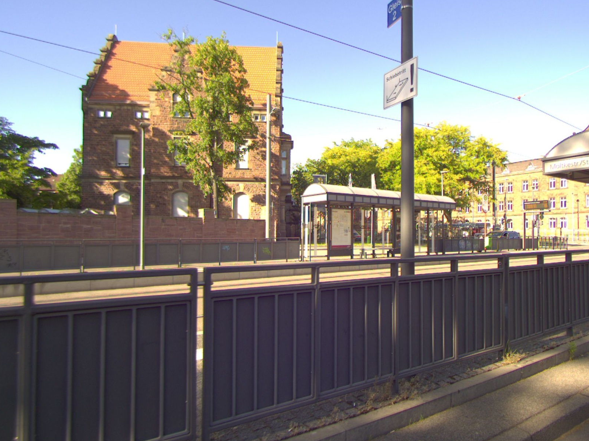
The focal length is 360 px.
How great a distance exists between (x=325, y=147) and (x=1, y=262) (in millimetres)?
44759

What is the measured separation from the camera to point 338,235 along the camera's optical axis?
54.5ft

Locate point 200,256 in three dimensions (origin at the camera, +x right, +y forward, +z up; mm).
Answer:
(-3367, 13364, -1265)

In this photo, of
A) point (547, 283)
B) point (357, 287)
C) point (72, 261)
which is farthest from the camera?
point (72, 261)

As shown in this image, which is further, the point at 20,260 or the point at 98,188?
the point at 98,188

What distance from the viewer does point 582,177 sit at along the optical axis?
28.1 ft

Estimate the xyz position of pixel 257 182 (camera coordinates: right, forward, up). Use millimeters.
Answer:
(-3370, 33848, 3343)

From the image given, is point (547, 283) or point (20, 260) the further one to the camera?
point (20, 260)

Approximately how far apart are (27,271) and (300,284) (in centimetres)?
746

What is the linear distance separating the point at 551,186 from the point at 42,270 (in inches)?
3216

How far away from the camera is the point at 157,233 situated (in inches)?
847

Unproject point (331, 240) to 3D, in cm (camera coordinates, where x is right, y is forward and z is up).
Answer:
(168, 1641, -89)

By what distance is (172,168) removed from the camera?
33.1 metres

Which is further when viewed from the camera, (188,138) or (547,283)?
(188,138)

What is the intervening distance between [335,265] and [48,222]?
565 inches

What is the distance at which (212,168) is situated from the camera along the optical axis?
2872 centimetres

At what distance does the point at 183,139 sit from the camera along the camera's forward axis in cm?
2984

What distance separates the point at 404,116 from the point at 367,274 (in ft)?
31.4

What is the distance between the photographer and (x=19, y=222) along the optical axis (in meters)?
17.7

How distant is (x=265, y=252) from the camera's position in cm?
1471

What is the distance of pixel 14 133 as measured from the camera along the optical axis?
25894 millimetres

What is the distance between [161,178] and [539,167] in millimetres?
30926

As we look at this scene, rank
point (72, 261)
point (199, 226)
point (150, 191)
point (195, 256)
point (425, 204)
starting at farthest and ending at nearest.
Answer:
point (150, 191) > point (199, 226) > point (425, 204) > point (195, 256) > point (72, 261)
